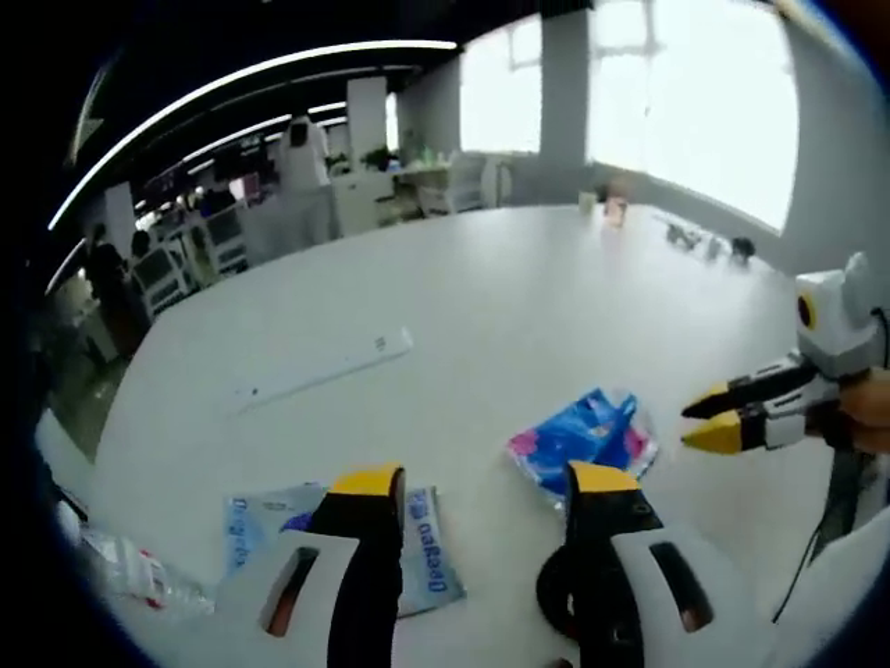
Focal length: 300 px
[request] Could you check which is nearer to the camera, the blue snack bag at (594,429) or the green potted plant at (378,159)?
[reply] blue snack bag
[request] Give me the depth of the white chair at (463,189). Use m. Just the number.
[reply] 2.475
